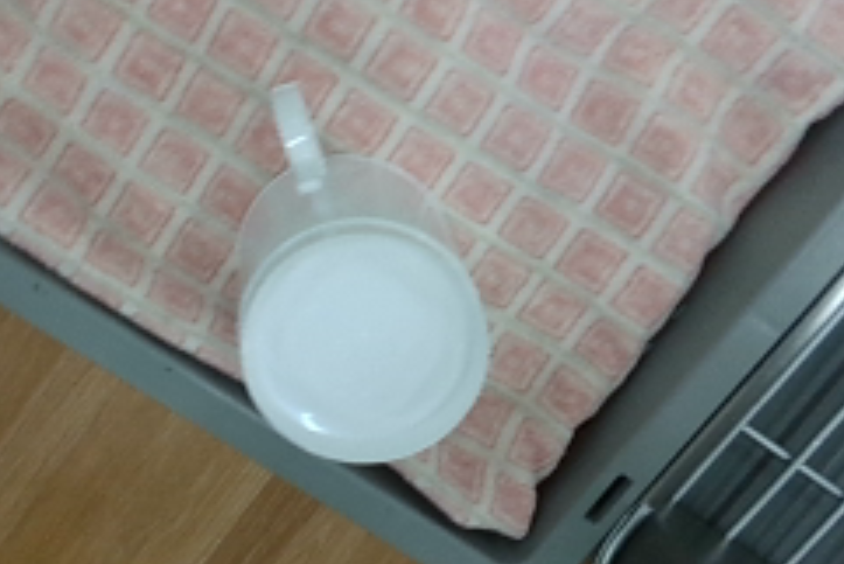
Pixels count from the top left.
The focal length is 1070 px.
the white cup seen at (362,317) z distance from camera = 0.282 m
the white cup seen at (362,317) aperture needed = 0.059 m
